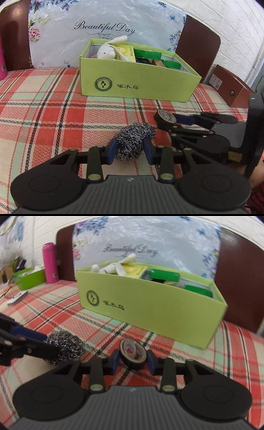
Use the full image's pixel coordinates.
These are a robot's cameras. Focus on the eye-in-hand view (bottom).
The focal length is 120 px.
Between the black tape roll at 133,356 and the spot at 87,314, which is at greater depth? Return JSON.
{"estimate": "spot at 87,314"}

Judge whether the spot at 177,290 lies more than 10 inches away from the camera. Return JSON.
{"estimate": false}

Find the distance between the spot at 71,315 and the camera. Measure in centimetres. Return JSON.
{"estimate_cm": 24.1}

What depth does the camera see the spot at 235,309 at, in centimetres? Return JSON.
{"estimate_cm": 24.4}

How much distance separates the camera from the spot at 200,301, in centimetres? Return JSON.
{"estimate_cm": 14.2}

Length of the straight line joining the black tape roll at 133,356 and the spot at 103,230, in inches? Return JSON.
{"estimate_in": 14.8}

